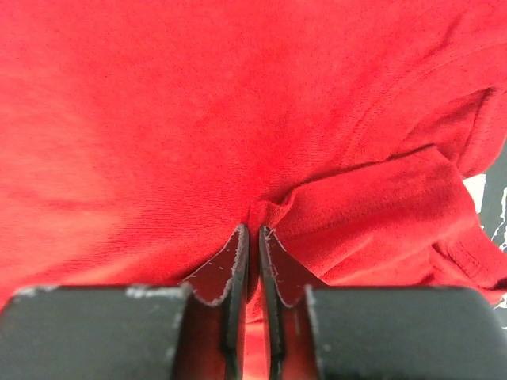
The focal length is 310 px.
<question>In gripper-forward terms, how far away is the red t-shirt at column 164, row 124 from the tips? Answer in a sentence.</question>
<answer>The red t-shirt is 4.5 cm ahead.</answer>
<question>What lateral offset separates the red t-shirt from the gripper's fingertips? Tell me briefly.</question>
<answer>Looks like 4.4 cm left.</answer>
